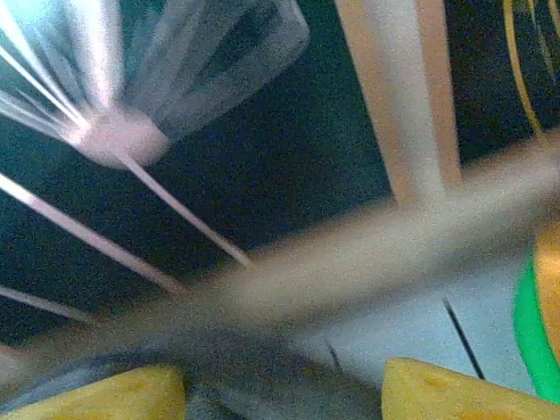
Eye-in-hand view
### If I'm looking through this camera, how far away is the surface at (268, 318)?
approximately 36.4 cm

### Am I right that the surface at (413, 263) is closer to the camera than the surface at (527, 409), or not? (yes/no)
no

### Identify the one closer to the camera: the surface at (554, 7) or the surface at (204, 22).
the surface at (204, 22)

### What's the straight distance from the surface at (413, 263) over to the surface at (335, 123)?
approximately 15.5 cm

